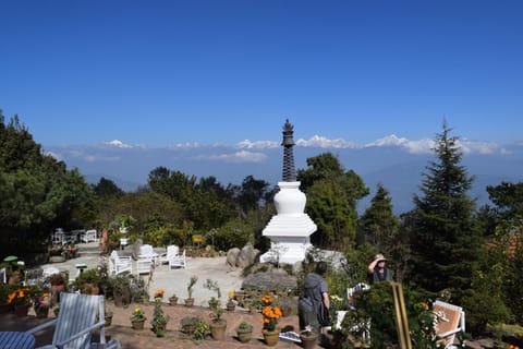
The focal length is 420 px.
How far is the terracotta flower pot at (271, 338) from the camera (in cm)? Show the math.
Endpoints: (262, 333), (279, 333)
Actual size ≈ 26.6 cm
Size in pixels = 279 - 262 = 17 px
Distance from the camera = focal length * actual size / size in pixels = 420 * 26.6 / 17 = 657.2 cm
